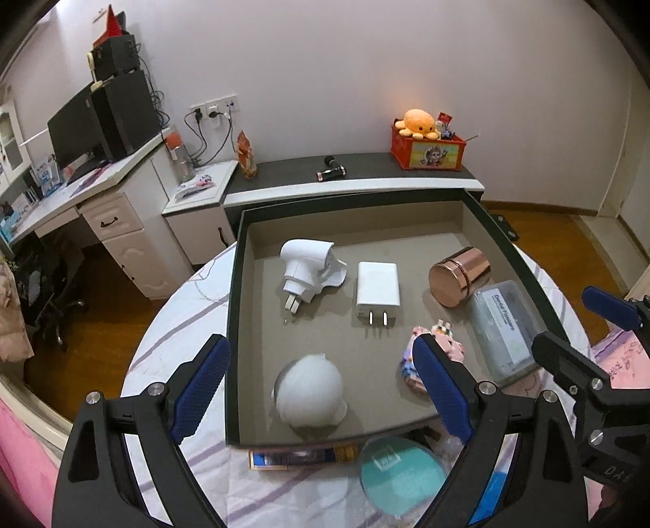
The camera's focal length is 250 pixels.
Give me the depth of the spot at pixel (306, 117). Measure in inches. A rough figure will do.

The depth is 41 in.

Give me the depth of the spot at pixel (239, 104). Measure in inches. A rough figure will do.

The depth is 37 in.

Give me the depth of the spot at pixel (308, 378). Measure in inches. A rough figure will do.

The depth is 5 in.

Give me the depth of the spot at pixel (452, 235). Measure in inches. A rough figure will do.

The depth is 12 in.

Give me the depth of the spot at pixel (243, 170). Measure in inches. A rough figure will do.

The depth is 42 in.

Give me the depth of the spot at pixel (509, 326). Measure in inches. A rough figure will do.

The depth is 7 in.

